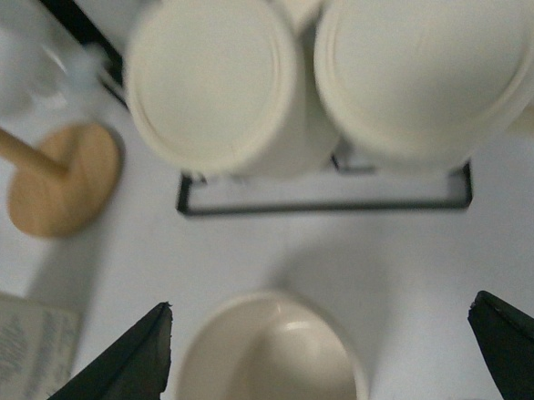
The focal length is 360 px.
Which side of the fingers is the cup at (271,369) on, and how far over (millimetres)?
Left 12 millimetres.
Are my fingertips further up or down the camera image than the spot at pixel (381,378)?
Up.
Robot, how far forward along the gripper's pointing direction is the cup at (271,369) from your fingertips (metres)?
0.079 metres.
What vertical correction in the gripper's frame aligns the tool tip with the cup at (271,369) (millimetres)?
Down 129 millimetres.
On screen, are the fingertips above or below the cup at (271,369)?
Above.
